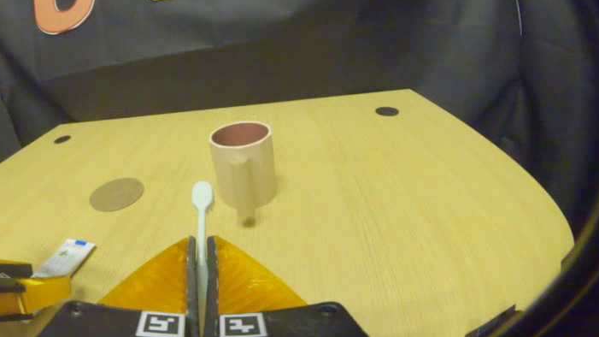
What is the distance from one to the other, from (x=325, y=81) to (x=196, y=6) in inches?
15.49

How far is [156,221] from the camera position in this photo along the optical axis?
1.037 ft

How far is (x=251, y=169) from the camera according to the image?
1.032 ft

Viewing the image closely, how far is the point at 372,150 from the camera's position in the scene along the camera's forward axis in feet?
1.524

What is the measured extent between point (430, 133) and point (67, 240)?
0.636m

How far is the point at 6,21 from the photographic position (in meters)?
0.325

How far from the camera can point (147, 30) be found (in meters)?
0.526

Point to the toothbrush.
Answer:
[202,216]

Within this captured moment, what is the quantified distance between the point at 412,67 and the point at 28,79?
3.801 feet

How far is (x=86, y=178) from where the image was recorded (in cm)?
38.7

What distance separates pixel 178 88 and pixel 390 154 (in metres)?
0.550

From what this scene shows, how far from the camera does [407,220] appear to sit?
32.1 centimetres

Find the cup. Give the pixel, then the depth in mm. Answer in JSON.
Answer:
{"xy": [243, 165], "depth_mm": 280}

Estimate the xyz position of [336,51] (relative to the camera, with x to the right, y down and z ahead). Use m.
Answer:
(0.108, -0.313, 0.618)

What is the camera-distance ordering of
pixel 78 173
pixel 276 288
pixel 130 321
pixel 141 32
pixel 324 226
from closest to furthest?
pixel 130 321, pixel 276 288, pixel 324 226, pixel 78 173, pixel 141 32

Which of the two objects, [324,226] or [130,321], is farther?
[324,226]

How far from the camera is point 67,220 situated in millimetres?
292

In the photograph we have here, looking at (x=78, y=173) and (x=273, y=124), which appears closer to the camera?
(x=78, y=173)

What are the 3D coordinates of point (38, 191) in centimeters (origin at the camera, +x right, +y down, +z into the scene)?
(-47.3, 8.0, 34.0)
